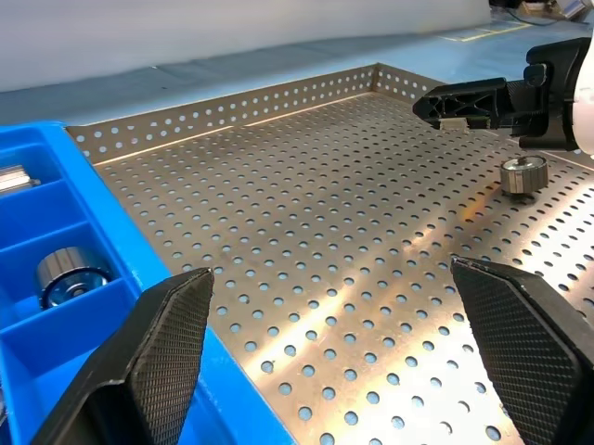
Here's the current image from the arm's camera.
<question>i need the depth for the surface at <161, 391>
(in inches) Roughly is fine.</question>
<answer>Depth: 3 in.</answer>
<question>The surface at <247, 44> is further than the surface at <526, 311> by how much, in inches? Roughly is fine.</question>
<answer>It's 24 in farther away.</answer>
<question>Looking at this photo, what's the depth of the surface at <318, 288>, in inches? Roughly is fine.</question>
<answer>Maybe 9 in.</answer>
<question>From where this photo was taken, how far away is the surface at <303, 108>, in inches? Roughly is fine.</question>
<answer>The camera is 18 in from the surface at <303, 108>.</answer>
<question>How far away does the surface at <228, 342> sit from the point where this was shot, in inches? Roughly is fine.</question>
<answer>It's 8 in away.</answer>
<question>How far into the scene is the surface at <142, 90>, counting from the camera, in inches? Roughly is fine.</question>
<answer>Roughly 20 in.</answer>
